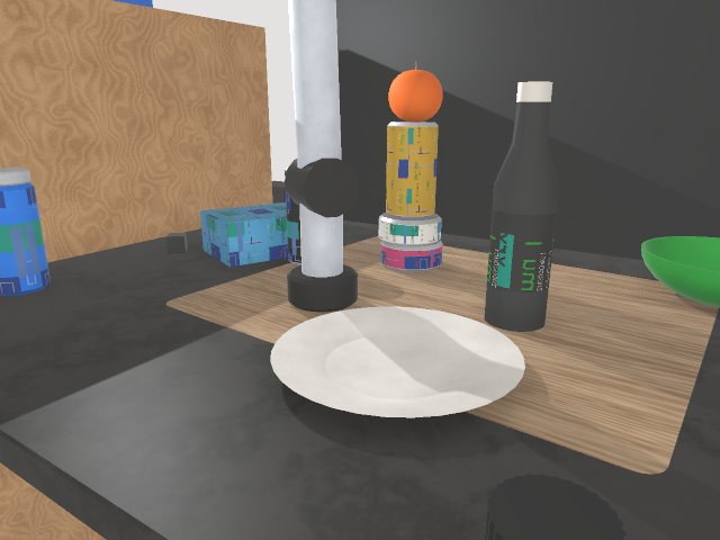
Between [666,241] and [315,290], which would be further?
[666,241]

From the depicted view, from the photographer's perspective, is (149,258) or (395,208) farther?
(149,258)

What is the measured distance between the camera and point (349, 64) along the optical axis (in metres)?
1.184

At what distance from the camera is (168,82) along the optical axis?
35.65 inches

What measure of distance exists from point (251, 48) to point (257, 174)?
242 millimetres

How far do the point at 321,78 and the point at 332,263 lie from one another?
0.615ft

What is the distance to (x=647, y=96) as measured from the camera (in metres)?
0.889

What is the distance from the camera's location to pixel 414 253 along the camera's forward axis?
706mm

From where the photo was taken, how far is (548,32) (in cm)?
94.8

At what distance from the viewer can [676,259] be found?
0.685 metres

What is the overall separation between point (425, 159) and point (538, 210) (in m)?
0.224

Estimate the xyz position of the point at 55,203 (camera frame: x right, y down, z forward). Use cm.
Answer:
(-44.2, -9.7, 78.2)

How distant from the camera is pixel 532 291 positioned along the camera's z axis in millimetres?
514

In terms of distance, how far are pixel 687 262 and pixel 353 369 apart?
0.496 metres

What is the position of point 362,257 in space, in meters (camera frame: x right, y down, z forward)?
(0.004, -0.019, 0.791)

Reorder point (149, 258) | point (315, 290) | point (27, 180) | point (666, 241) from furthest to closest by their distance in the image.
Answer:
1. point (149, 258)
2. point (666, 241)
3. point (27, 180)
4. point (315, 290)

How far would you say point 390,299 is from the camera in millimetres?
613

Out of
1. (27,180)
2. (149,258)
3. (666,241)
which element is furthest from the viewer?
(149,258)

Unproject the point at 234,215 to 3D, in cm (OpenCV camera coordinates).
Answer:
(-18.0, -7.8, 77.2)

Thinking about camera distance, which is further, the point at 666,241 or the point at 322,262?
the point at 666,241

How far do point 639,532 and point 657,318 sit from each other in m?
0.337

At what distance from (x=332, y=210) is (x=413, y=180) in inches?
6.90

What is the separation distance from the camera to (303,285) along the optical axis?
1.861ft
